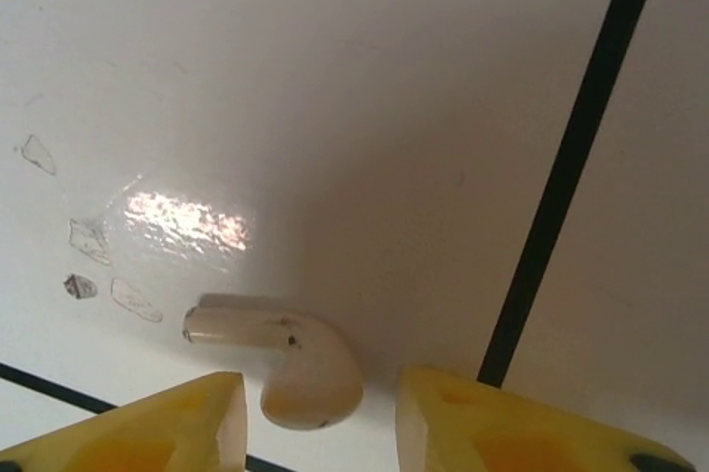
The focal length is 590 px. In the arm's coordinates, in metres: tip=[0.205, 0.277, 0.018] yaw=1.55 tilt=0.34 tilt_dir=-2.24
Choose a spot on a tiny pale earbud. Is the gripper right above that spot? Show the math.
Tiny pale earbud: pixel (314, 389)
Where the gripper would land: (321, 395)
Gap right in the picture ≈ -0.001 m
Gap up in the picture ≈ 0.000 m
Picture right, in the arm's axes = (cos(yaw), sin(yaw)) = (cos(1.55), sin(1.55)) = (0.021, 1.000)
Picture up, in the arm's axes = (-sin(yaw), cos(yaw)) = (-1.000, 0.021)
Move = gap right · picture right + gap up · picture up = -0.001 · (0.021, 1.000) + 0.000 · (-1.000, 0.021) = (0.000, -0.001) m
Target = tip + move = (0.205, 0.277) + (0.000, -0.001) = (0.205, 0.276) m
Length of the move = √(0.000² + (-0.001)²) = 0.001 m
Lined up (within 0.02 m)? 0.001 < 0.02, so yes
